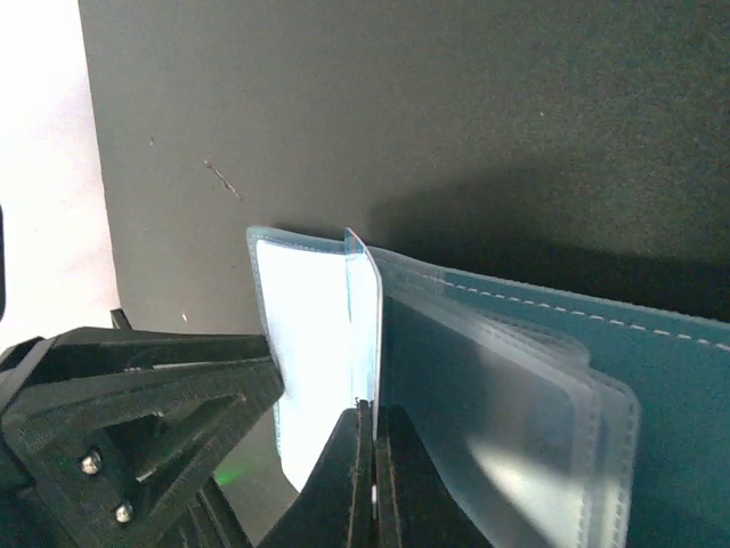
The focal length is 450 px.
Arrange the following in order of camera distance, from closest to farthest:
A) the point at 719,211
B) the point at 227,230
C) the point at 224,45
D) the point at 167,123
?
the point at 719,211 < the point at 224,45 < the point at 227,230 < the point at 167,123

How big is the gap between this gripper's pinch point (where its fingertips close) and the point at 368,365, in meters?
0.028

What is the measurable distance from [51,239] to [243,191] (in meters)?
0.387

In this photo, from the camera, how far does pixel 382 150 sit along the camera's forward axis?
114 mm

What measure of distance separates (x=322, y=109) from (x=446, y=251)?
0.198 feet

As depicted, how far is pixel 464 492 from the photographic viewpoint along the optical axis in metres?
0.104

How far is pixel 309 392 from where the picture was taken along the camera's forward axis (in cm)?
15.1

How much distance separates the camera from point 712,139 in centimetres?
6.0

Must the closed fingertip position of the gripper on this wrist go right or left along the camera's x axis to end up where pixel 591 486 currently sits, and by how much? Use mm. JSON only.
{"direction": "right", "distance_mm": 39}

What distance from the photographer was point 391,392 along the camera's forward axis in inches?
4.75

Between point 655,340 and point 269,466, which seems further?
point 269,466

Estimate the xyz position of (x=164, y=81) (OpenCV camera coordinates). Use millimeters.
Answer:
(-107, -106, 242)

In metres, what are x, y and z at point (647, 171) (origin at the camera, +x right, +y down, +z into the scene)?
(0.044, -0.016, 0.067)

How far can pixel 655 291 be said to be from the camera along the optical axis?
0.069 meters

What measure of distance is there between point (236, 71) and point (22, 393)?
0.433 ft

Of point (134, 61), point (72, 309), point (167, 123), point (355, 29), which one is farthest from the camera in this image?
point (72, 309)

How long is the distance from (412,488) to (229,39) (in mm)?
172

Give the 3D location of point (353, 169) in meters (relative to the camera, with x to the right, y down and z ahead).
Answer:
(-0.002, -0.030, 0.125)

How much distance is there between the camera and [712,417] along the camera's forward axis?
2.60 inches

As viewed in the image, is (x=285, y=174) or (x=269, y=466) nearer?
(x=285, y=174)

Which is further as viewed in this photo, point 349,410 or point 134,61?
point 134,61

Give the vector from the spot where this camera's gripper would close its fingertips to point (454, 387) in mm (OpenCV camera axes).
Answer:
(19, -8, 7)

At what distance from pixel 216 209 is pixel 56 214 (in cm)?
34.0

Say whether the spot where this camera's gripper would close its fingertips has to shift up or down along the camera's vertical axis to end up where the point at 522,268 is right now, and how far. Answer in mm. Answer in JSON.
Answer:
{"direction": "up", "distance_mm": 35}

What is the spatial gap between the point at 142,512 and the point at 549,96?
0.537ft

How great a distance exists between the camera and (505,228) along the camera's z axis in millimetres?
89

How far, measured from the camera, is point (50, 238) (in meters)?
0.458
